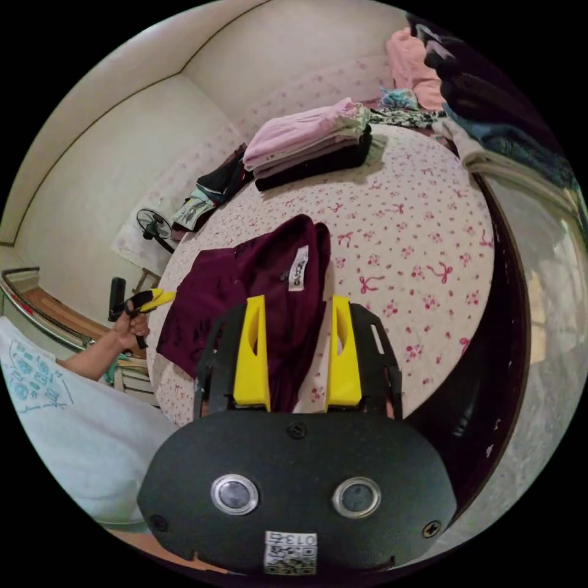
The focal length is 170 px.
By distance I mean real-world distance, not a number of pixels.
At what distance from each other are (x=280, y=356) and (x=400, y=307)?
0.159m

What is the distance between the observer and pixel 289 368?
20.9cm

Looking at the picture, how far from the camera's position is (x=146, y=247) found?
61.69 inches

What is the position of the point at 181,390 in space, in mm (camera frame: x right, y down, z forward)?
(-278, 224, 328)

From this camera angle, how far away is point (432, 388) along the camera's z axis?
0.418ft

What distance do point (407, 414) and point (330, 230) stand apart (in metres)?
0.298

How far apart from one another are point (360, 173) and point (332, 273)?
0.946ft

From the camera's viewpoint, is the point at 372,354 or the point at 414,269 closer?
the point at 372,354

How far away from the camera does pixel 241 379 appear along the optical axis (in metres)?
0.067

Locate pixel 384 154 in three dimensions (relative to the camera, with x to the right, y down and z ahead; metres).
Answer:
(0.237, -0.383, 0.323)

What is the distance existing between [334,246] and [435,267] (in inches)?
6.22

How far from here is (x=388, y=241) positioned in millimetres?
226

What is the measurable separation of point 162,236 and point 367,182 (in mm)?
1988

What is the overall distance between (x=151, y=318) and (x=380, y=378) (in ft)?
3.153

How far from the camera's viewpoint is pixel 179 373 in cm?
35.9

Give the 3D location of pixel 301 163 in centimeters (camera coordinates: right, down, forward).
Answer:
(1.6, -38.1, 40.1)

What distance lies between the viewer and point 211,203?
74.7cm

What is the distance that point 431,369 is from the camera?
0.136 meters

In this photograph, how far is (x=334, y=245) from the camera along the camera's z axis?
27.4cm

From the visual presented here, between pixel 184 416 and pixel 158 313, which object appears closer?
pixel 184 416

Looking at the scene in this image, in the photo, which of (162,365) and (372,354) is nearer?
(372,354)

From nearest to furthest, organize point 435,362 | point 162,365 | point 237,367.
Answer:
point 237,367, point 435,362, point 162,365

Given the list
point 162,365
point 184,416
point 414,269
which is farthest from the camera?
point 162,365
